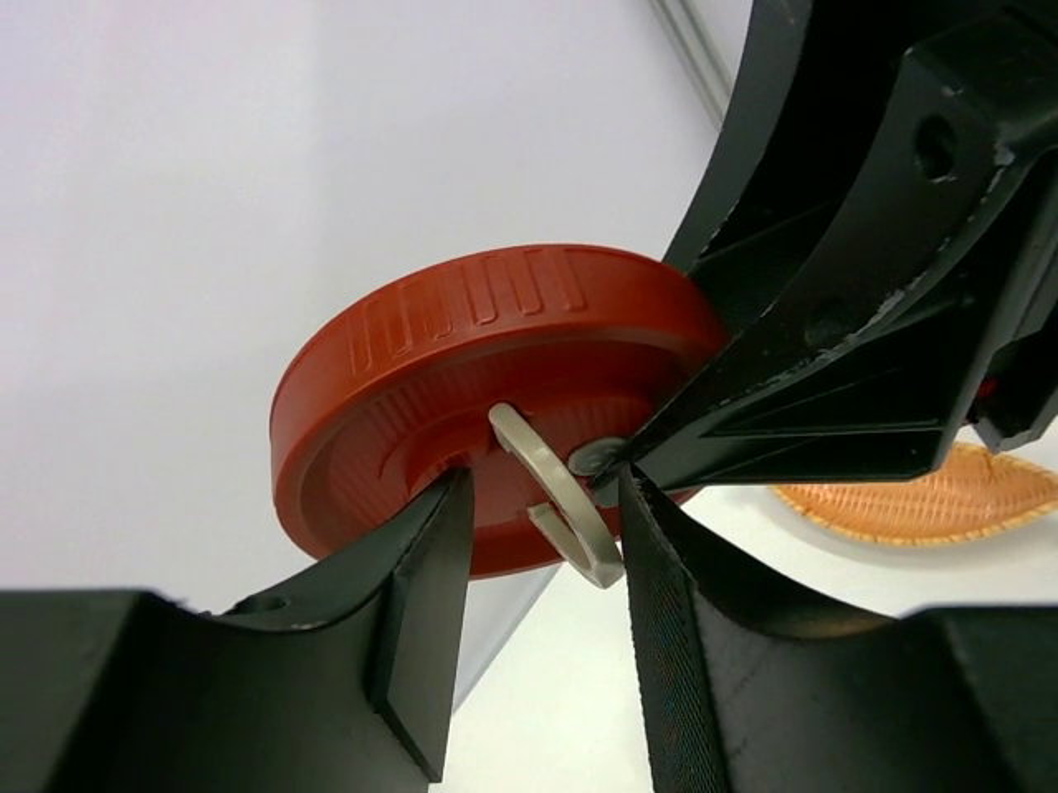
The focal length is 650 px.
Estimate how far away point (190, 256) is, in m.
0.523
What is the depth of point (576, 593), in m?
0.725
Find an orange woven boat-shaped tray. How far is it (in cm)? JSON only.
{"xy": [982, 494], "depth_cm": 51.5}
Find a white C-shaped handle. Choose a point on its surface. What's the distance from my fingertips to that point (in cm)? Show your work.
Where the fingertips would meet: at (541, 480), depth ≈ 14.9 cm
White C-shaped handle: at (579, 532), depth ≈ 13.3 cm
Ahead = object depth − fingertip depth = 13.3 − 14.9 = -1.6 cm
Right of the fingertips ≈ 0.8 cm
Down from the fingertips ≈ 0.9 cm
Distance = √(ahead² + right² + down²) = √((-1.6)² + 0.8² + 0.9²) = 2.0 cm
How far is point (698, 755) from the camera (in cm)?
7.2
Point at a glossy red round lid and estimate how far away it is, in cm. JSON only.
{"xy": [574, 334], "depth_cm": 11.5}
